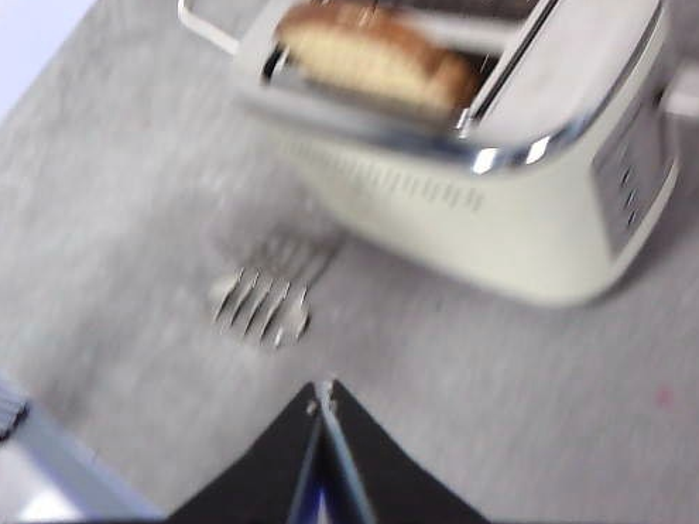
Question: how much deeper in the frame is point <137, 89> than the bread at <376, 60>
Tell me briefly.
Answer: I'd say 472 mm.

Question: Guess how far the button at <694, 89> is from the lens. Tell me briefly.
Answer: Roughly 323 mm from the viewpoint.

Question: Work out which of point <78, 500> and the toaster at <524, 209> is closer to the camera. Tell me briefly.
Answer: That would be the toaster at <524, 209>.

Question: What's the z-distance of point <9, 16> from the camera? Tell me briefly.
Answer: Roughly 1333 mm.

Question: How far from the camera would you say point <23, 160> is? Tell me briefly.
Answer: Maybe 832 mm.

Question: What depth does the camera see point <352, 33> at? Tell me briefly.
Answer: I'd estimate 314 mm.

